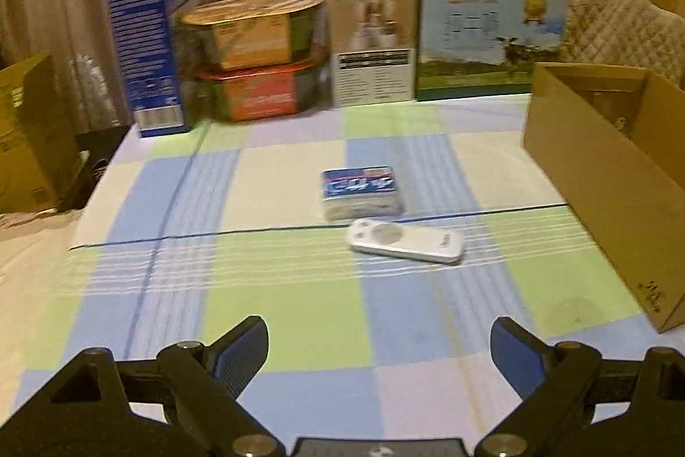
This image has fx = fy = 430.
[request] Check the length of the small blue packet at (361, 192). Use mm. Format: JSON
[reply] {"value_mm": 79}
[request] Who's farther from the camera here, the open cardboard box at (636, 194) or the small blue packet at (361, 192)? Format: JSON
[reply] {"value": "small blue packet"}
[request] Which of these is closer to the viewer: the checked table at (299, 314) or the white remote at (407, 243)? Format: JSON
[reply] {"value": "checked table"}
